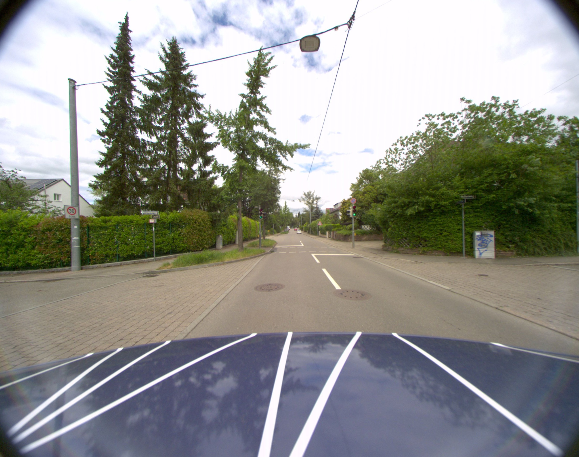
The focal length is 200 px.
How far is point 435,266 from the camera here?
8399mm

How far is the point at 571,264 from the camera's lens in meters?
7.29

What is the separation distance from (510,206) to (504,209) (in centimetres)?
18

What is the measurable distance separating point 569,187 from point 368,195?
1526cm

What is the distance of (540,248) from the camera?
26.8 feet

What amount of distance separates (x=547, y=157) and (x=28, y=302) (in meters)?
17.4

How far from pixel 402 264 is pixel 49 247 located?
16807 mm

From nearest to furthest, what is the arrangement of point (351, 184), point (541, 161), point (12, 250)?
point (541, 161), point (12, 250), point (351, 184)

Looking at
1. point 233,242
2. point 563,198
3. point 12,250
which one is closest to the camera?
point 563,198

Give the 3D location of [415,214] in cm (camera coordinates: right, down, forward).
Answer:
(614, -78, 1000)

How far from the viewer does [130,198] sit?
1247cm

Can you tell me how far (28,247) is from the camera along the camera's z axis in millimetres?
9927

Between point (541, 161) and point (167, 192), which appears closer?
point (541, 161)

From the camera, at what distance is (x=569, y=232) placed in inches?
319

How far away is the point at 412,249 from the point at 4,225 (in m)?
20.4

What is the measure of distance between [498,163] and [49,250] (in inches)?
808

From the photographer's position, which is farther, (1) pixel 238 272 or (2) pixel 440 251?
(2) pixel 440 251

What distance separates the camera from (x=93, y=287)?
735 centimetres

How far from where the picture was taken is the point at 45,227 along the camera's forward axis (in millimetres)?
9948

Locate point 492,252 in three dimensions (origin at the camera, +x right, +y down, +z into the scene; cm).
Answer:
(836, 90, 843)

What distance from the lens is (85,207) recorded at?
31.3 m

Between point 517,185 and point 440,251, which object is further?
point 440,251

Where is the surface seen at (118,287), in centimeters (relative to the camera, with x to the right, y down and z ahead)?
(-592, 195, 698)
